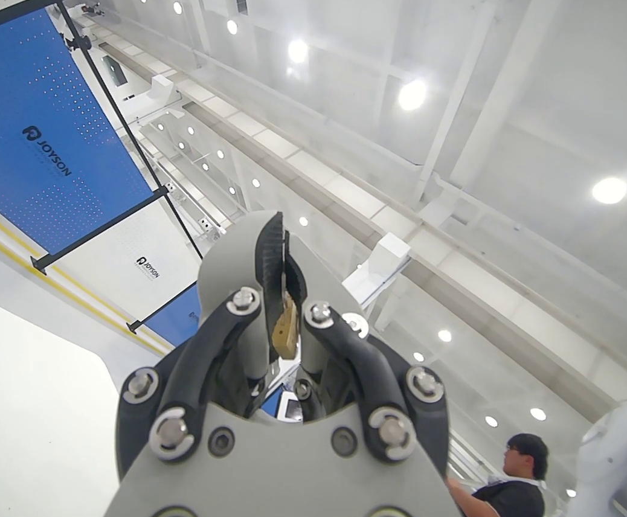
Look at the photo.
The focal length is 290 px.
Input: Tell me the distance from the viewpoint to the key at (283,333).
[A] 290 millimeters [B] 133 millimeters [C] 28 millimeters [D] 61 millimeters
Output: B
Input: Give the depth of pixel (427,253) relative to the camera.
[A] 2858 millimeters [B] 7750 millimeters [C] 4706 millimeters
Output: C
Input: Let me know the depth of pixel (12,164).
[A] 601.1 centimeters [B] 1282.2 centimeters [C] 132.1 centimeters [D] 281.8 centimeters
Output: C
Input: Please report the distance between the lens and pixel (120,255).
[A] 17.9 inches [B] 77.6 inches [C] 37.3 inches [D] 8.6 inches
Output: B
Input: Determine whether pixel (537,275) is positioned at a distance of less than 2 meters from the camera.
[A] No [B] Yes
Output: A
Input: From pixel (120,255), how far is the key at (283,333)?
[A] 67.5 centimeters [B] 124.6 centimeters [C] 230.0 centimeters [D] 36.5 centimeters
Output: C
